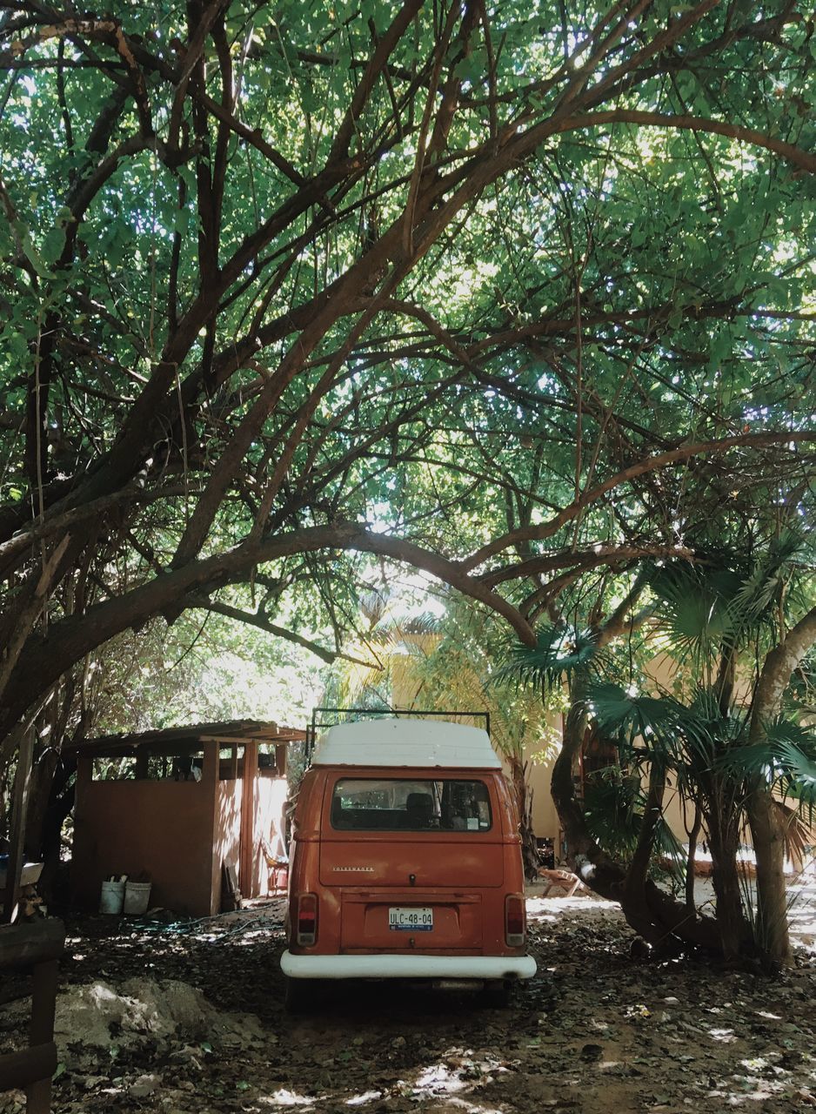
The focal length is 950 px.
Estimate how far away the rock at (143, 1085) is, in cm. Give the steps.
Edge pixels: (133, 1098), (157, 1075)
Actual span ≈ 18.3 cm
Apparent span = sqrt((157 - 133)^2 + (1098 - 1075)^2) = 33 px
Distance = focal length * actual span / apparent span = 950 * 18.3 / 33 = 526.8 cm
